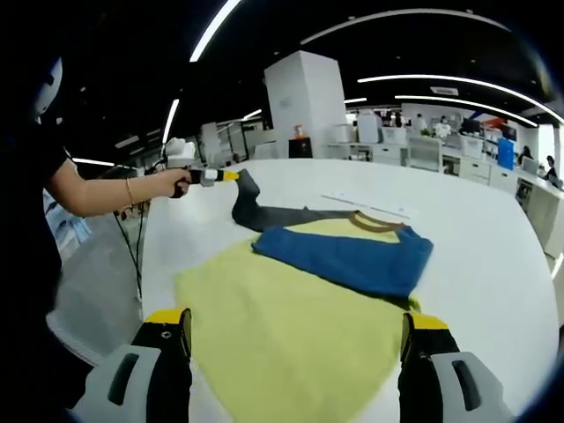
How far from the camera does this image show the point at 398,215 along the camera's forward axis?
40.6cm

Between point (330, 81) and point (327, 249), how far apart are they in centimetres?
358.4

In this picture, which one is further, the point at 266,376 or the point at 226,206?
the point at 226,206

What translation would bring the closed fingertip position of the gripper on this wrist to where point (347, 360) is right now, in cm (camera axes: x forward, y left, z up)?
(2.5, -4.7, -8.5)

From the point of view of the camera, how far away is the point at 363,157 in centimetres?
288.2

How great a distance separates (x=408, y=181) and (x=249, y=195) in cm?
60.6

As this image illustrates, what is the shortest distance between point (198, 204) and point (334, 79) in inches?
137.63

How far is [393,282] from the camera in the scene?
22.8 centimetres

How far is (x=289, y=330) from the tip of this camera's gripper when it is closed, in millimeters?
103

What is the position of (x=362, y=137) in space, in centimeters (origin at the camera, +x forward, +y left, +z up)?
(223.6, -96.8, 122.4)

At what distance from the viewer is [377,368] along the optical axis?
0.14 m

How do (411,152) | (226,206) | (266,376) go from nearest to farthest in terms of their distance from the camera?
1. (266,376)
2. (226,206)
3. (411,152)

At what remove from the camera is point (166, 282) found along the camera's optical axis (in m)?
0.31

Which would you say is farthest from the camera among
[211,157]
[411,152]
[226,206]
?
[211,157]

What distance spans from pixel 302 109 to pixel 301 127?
32.2 centimetres

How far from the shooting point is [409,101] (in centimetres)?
455.2

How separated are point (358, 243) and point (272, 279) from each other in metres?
0.17

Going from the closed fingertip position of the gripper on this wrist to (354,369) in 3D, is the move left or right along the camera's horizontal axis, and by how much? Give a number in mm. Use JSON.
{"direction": "right", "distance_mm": 52}

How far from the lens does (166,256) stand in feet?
1.32

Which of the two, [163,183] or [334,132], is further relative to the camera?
[334,132]

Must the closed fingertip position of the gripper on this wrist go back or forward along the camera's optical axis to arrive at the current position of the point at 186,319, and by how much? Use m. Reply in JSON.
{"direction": "back", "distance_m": 0.041}

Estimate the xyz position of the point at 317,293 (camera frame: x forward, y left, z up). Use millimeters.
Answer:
(249, -36, -94)

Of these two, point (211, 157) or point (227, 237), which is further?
point (211, 157)

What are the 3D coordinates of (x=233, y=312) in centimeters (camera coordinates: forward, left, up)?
(23.7, 8.4, -12.2)

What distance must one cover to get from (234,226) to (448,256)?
1.647ft

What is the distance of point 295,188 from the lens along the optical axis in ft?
2.34

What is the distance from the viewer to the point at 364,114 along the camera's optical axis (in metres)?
2.04
